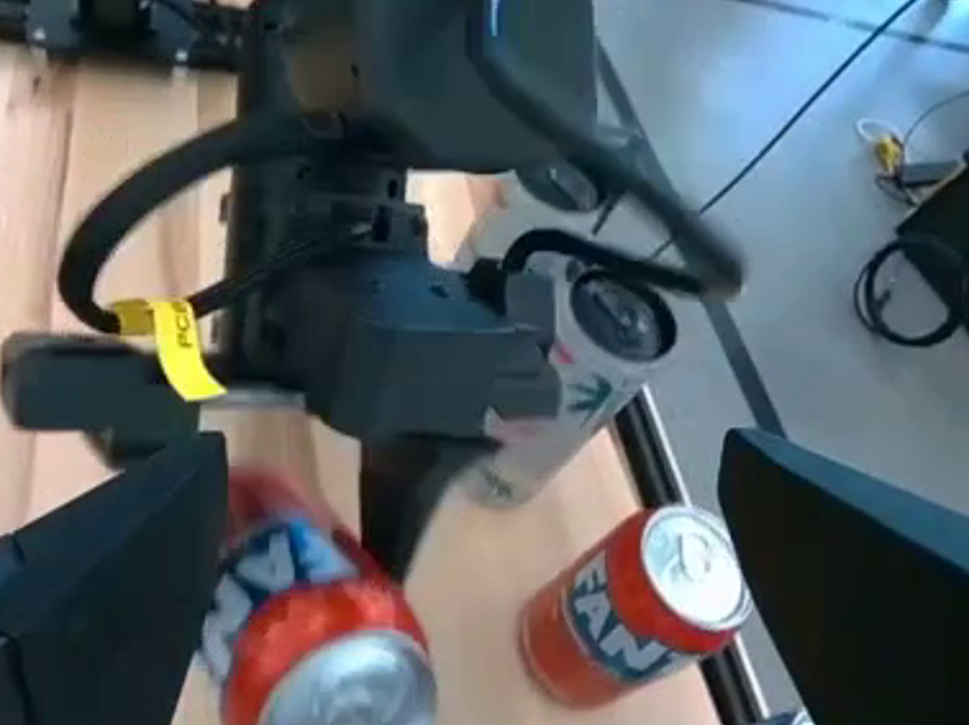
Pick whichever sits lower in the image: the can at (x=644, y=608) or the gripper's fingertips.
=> the can at (x=644, y=608)
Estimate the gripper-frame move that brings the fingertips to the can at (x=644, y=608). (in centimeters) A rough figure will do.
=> right: 9, down: 18, forward: 19
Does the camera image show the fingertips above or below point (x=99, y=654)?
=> above
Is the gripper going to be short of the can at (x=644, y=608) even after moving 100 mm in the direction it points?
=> yes
